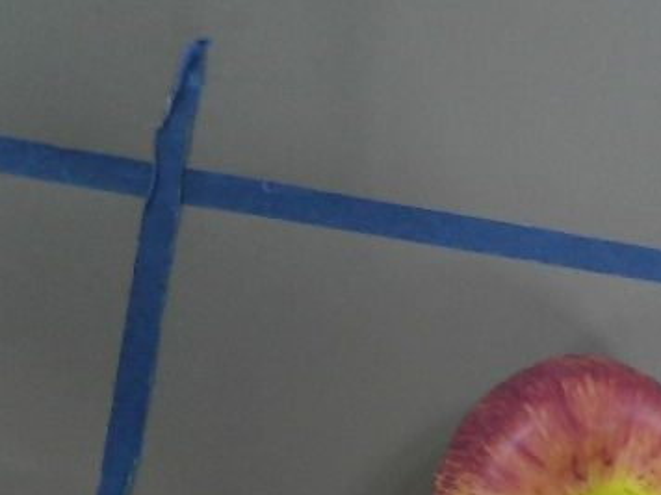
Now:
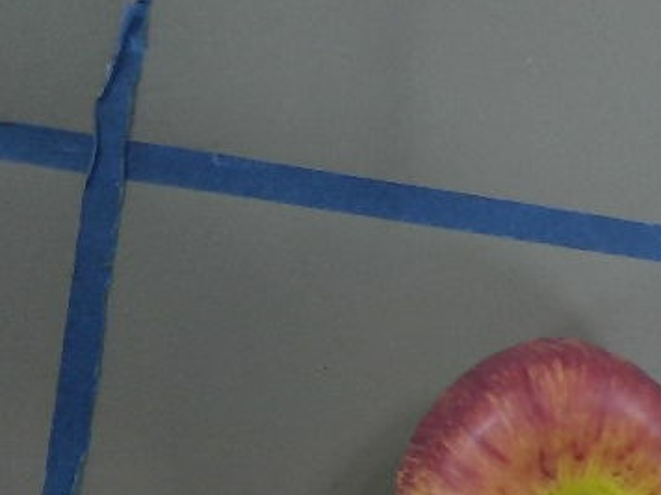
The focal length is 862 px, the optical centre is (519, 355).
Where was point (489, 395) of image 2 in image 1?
[526, 406]
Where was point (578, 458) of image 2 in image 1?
[607, 463]
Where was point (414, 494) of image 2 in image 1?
[457, 494]
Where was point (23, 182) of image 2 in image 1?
[86, 205]
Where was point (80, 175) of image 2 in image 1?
[140, 199]
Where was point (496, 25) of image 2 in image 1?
[525, 66]
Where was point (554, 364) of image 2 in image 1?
[585, 378]
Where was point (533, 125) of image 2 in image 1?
[558, 158]
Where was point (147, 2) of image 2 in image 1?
[206, 42]
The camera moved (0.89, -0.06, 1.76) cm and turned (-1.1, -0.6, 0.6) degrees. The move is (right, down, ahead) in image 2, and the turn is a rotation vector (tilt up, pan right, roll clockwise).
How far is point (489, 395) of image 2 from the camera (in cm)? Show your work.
In image 1: (526, 406)
Lens distortion: small
Corrected for the turn = (526, 406) rotated by (1.1, 0.6, -0.6) degrees = (535, 389)
Disparity in x = 535 - 489 = 46 px
Pixels from centre = 535 - 519 = 16 px
Depth = (focal length · move right - pixels from centre · move ahead) / disparity = (862 · 0.89 - 16 · 1.76) / 46 = (767.18 - 28.16) / 46 = 739.02 / 46 = 16.1 cm
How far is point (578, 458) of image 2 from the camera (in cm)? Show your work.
In image 1: (607, 463)
Lens distortion: small
Corrected for the turn = (607, 463) rotated by (1.1, 0.6, -0.6) degrees = (617, 445)
Disparity in x = 617 - 578 = 39 px
Pixels from centre = 617 - 519 = 98 px
Depth = (focal length · move right - pixels from centre · move ahead) / disparity = (862 · 0.89 - 98 · 1.76) / 39 = (767.18 - 172.48) / 39 = 594.7 / 39 = 15.2 cm
